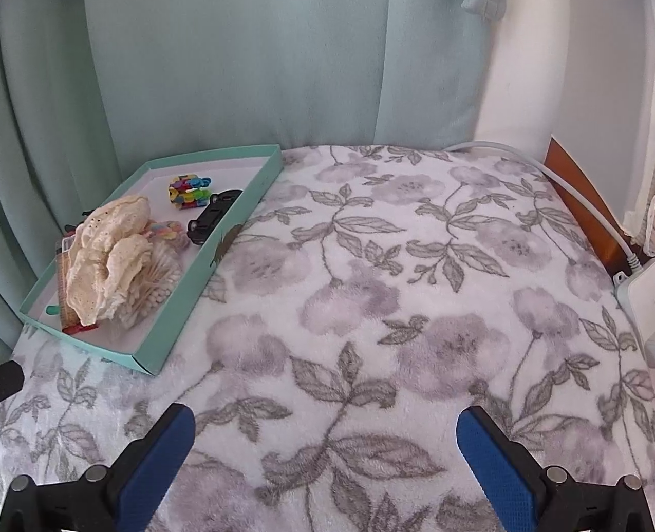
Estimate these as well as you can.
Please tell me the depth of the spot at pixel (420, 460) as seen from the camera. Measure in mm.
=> 138 mm.
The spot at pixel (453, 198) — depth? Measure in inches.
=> It's about 11.9 in away.
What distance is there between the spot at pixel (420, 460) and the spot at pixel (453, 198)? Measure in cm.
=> Best guess: 25.0 cm.
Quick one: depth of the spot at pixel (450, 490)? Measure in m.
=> It's roughly 0.123 m from the lens.
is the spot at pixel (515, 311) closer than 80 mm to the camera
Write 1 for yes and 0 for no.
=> 0
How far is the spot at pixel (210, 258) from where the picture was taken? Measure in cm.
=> The camera is 24.8 cm from the spot at pixel (210, 258).
